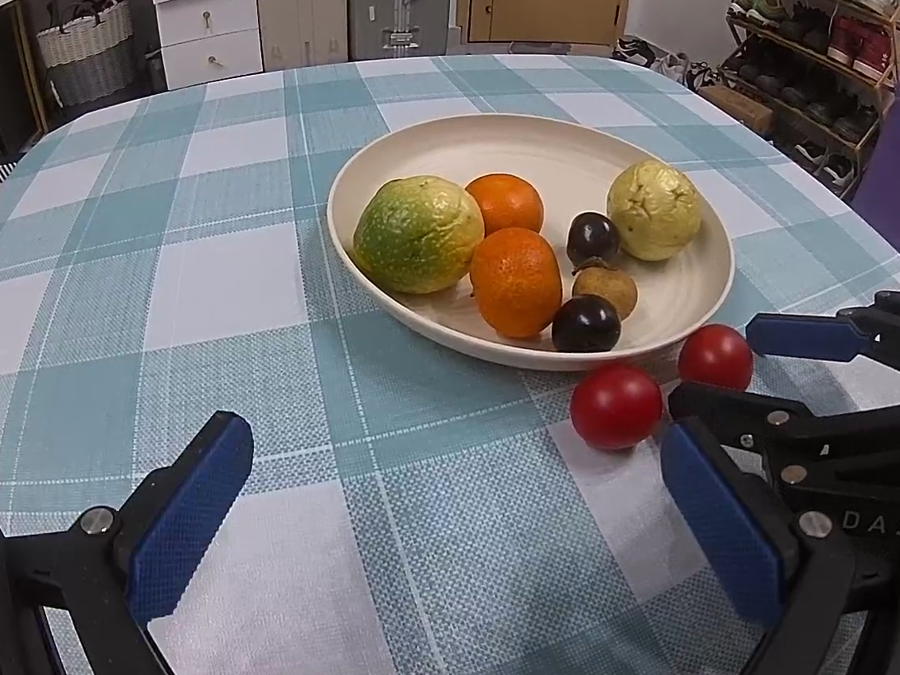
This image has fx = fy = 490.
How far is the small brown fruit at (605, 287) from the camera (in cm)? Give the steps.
Actual size ~ 2.7 cm
Edges: (578, 274), (636, 303)
Size in the image = sqrt((636 - 578)**2 + (303 - 274)**2) = 65 px
Depth = focal length * actual size / size in the image = 490 * 2.7 / 65 = 20.4 cm
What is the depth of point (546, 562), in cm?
13.0
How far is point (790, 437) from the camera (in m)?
0.109
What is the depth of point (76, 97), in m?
1.311
